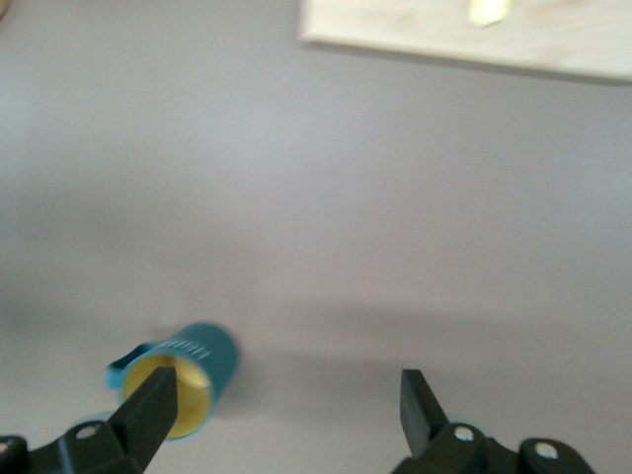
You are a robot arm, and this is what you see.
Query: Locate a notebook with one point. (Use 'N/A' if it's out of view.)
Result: N/A
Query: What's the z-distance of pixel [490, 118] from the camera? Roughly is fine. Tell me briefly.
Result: Its depth is about 381 mm.
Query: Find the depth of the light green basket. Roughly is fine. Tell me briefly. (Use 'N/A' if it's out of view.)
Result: N/A
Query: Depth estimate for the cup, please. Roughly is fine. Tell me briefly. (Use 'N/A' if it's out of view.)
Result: That's 351 mm.
